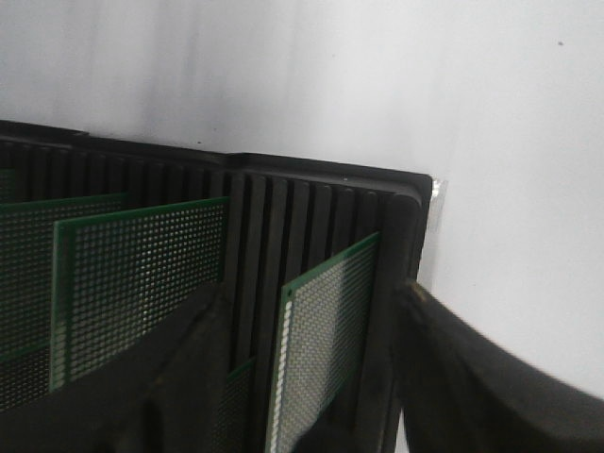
From this vantage point, how far off is the spot at <500, 146>?
Answer: ~0.213 meters
From this vantage point, how far off is the spot at <75, 216>?
Answer: ~0.189 meters
From this vantage point, how far off is the spot at <180, 128>?
Answer: ~0.241 meters
From this vantage point, how far off is the spot at <246, 85>?
Answer: ~0.233 meters
From this vantage point, how far off is the spot at <232, 421>?
Answer: ~0.205 meters
From this vantage point, how far off is the spot at <121, 371>?
Answer: ~0.078 meters
